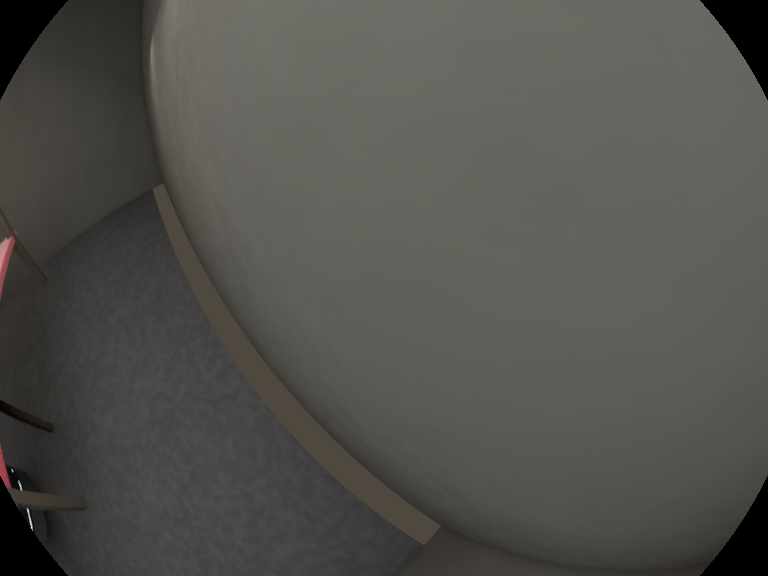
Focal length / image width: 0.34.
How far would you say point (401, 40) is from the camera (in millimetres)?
64

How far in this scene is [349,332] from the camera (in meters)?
0.219

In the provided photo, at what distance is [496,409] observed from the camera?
0.451 ft

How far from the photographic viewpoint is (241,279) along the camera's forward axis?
1.520 feet

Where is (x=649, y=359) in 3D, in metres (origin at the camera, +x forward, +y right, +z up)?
(0.058, 0.102, -0.028)

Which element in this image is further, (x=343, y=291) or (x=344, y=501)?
(x=344, y=501)

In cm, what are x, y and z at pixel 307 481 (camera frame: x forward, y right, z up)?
(85.9, -33.0, -83.5)

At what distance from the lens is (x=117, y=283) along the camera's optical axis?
3.527ft

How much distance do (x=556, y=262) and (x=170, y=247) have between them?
2.038 meters

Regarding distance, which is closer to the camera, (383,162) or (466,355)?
(383,162)

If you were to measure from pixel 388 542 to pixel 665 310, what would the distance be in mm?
1318

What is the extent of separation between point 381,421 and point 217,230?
1.486 ft

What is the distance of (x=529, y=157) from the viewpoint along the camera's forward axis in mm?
64

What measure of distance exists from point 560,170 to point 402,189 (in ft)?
0.212

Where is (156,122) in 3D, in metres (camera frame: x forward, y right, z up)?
(0.709, -1.104, 0.803)

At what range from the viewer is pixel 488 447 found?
16.8 cm

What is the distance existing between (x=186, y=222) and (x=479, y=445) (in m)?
1.398

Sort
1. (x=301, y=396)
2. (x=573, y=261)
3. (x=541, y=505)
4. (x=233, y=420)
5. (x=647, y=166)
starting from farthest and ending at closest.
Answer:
(x=233, y=420), (x=301, y=396), (x=541, y=505), (x=573, y=261), (x=647, y=166)

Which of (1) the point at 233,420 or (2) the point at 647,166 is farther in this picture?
(1) the point at 233,420

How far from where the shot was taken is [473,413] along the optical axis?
157 millimetres

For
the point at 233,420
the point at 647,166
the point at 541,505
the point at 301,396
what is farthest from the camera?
the point at 233,420

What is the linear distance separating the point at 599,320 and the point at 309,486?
3.979ft

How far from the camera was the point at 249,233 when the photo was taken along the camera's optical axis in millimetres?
281
